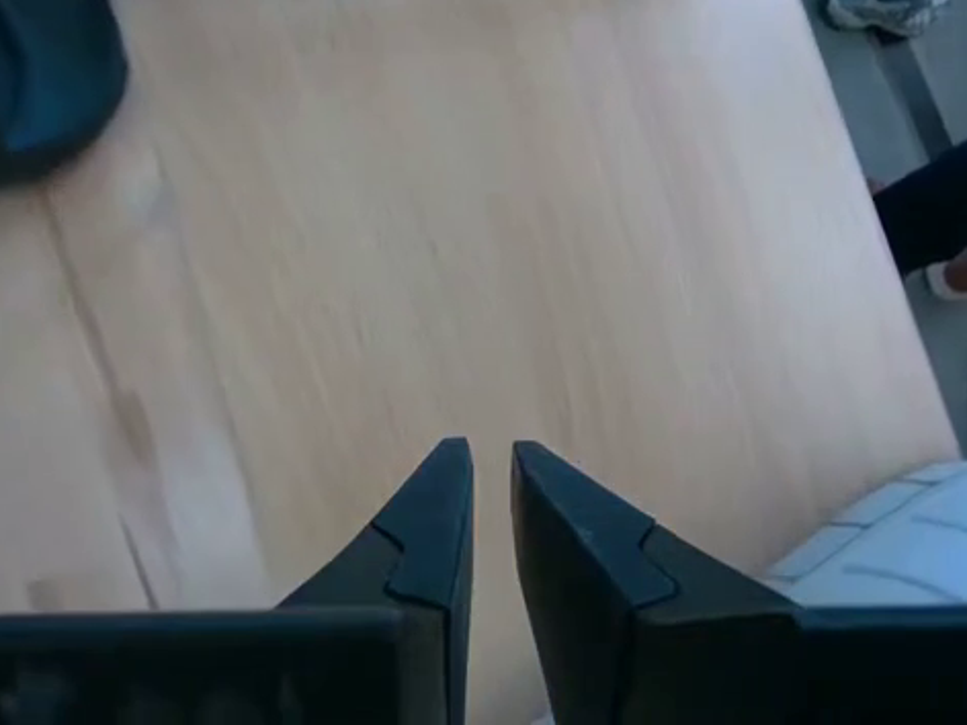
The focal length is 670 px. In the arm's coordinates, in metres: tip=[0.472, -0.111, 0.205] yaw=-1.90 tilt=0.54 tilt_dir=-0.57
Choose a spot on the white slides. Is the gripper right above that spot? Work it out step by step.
White slides: at (939, 531)
Going straight down, the gripper lands at: (406, 466)
Gap right in the image ≈ 0.113 m
Gap up in the image ≈ -0.015 m
Image right, in the arm's axes = (cos(yaw), sin(yaw)) = (cos(-1.90), sin(-1.90)) = (-0.323, -0.946)
Image up, in the arm's axes = (-sin(yaw), cos(yaw)) = (0.946, -0.323)
Move = gap right * image right + gap up * image up = 0.113 * (-0.323, -0.946) + (-0.015) * (0.946, -0.323) = (-0.051, -0.102) m
Target = tip + move = (0.472, -0.111) + (-0.051, -0.102) = (0.421, -0.213) m
Distance to move = sqrt((-0.051)^2 + (-0.102)^2) = 0.114 m
Lined up (within 0.02 m)? 0.114 >= 0.02, so no
